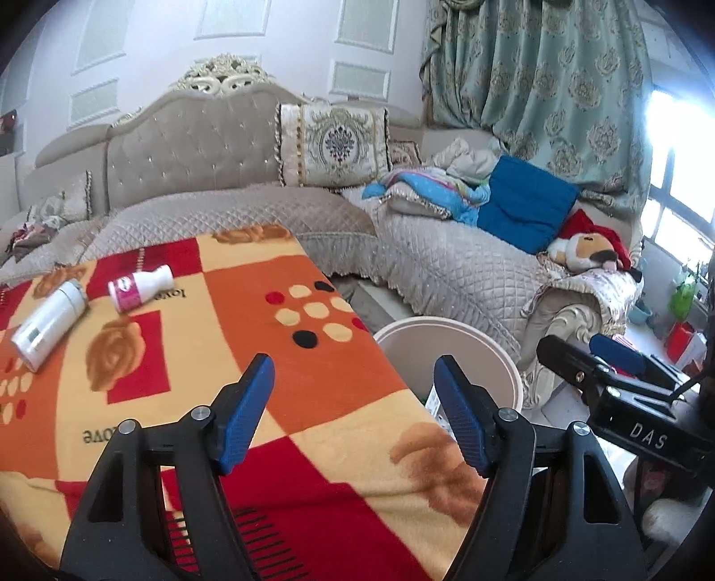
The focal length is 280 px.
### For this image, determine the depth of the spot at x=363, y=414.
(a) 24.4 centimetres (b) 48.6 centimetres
(a) 24.4 centimetres

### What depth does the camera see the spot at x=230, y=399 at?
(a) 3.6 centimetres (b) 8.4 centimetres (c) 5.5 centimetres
(b) 8.4 centimetres

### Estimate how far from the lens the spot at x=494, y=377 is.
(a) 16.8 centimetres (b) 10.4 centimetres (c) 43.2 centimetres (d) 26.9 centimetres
(c) 43.2 centimetres

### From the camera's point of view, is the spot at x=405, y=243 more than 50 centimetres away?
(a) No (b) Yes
(b) Yes

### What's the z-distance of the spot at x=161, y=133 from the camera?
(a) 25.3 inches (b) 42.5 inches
(b) 42.5 inches

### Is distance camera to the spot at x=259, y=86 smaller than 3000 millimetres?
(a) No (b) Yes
(b) Yes

